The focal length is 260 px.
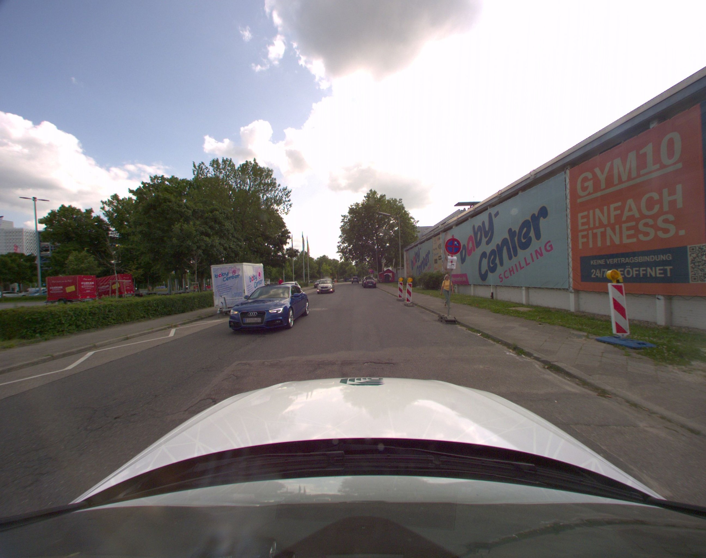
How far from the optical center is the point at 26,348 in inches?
271

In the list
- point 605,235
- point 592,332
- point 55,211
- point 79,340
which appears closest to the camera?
point 592,332

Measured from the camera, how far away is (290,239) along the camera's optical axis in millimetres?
55331

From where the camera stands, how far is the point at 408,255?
5271 centimetres

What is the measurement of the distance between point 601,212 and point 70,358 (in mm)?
18812

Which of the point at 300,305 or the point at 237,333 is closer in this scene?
the point at 237,333

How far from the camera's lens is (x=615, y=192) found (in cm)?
1094

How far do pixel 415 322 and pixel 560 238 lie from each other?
419 inches

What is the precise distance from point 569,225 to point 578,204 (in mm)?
1073

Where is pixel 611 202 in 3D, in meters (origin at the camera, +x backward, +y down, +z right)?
(-11.09, -3.11, 10.65)

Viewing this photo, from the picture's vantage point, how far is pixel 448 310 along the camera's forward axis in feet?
36.8

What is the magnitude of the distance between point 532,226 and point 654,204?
645 cm

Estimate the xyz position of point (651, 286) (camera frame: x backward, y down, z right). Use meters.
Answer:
(-9.71, 0.34, 10.81)

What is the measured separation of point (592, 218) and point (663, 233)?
2.98m

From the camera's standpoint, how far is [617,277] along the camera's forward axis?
11.0 metres

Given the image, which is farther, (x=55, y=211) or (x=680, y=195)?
(x=55, y=211)

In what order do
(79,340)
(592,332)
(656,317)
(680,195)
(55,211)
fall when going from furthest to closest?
(55,211) > (656,317) > (680,195) > (79,340) > (592,332)

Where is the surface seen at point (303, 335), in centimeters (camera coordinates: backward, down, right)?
(-721, 156, -149)

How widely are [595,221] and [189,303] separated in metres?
20.7

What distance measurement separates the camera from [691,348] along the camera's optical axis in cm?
487

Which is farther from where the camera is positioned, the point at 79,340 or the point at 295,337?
the point at 79,340

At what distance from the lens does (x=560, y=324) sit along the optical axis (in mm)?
7449

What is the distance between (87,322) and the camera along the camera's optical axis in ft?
30.4
